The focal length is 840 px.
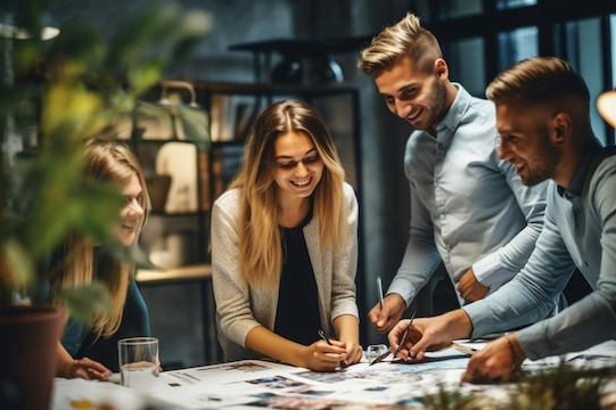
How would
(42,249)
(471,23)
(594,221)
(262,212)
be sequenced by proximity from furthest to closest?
(471,23) > (262,212) > (594,221) > (42,249)

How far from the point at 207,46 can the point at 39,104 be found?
4.42 m

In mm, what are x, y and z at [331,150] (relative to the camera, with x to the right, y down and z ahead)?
(74, -168, 2606)

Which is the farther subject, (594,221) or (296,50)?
(296,50)

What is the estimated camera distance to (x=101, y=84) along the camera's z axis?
1322 millimetres

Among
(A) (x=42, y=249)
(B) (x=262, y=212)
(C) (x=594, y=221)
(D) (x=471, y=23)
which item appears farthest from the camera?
(D) (x=471, y=23)

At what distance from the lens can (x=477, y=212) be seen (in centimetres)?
289

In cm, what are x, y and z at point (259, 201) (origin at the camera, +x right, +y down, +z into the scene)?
(-15, -1, 255)

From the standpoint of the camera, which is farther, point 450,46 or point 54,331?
point 450,46

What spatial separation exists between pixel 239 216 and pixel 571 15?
264cm

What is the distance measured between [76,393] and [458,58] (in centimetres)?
432

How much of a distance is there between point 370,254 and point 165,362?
1614 mm

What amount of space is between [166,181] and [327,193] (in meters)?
2.78

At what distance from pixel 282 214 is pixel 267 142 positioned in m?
0.25

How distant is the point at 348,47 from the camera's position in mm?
5688

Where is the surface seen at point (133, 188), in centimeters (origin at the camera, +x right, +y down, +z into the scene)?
(-54, -5, 263)

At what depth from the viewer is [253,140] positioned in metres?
2.60

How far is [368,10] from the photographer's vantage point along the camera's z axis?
6.04 metres

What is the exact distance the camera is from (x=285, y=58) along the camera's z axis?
553 centimetres

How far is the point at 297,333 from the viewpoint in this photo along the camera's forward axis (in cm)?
265

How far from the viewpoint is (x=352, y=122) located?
19.4 feet

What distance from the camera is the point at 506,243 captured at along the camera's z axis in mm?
2879

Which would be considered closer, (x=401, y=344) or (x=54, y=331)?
(x=54, y=331)
